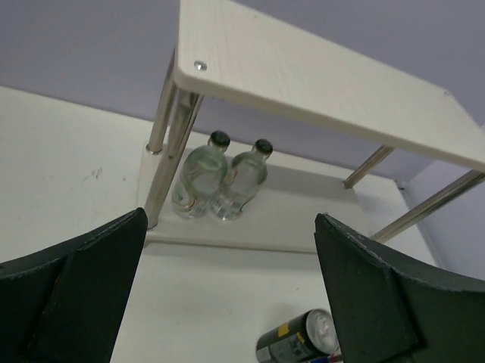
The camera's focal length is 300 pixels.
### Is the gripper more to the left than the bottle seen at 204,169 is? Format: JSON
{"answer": false}

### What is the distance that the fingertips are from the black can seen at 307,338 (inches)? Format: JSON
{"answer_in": 11.7}

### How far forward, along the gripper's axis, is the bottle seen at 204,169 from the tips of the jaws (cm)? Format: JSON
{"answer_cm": 19.5}

